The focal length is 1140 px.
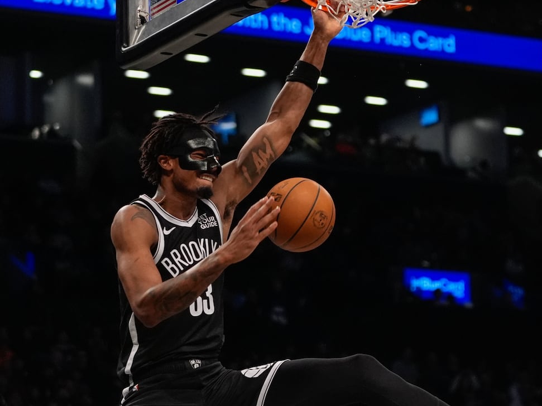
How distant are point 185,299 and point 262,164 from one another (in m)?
1.07

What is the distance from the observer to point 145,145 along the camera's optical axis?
5.28m

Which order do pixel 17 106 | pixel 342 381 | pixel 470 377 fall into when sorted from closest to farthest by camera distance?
pixel 342 381, pixel 470 377, pixel 17 106

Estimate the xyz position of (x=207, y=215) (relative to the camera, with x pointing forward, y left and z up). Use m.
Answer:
(5.16, 0.28, -0.06)

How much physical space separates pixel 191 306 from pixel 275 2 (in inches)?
53.7

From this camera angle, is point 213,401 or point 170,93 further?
point 170,93

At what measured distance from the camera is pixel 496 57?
2016cm

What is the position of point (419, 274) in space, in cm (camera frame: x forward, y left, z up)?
(2097, -274, -131)

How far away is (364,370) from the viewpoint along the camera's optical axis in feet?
15.6

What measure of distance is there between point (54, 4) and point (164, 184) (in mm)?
13127

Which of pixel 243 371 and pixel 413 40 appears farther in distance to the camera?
pixel 413 40

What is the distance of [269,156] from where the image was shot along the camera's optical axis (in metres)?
5.44

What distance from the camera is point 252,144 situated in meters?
5.41

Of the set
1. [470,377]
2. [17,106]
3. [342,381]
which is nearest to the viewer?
[342,381]

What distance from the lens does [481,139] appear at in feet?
89.8

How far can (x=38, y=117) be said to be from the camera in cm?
2392

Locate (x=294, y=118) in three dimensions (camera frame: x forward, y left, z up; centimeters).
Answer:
(553, -11, 41)

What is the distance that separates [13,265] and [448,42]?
8.27 m

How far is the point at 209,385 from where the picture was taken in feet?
16.1

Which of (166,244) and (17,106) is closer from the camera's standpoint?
(166,244)

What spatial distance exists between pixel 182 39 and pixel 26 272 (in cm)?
1315

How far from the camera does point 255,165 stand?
5377mm

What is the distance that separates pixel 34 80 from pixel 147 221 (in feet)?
65.8
